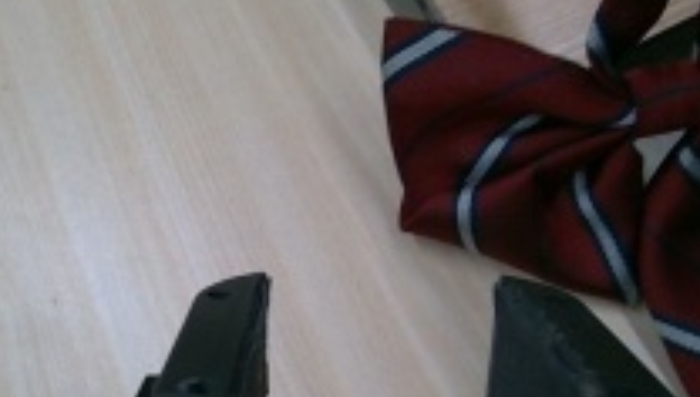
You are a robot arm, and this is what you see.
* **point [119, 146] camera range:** 9.3in.
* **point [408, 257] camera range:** 8.4in.
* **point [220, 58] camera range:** 9.6in.
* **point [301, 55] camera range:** 9.5in.
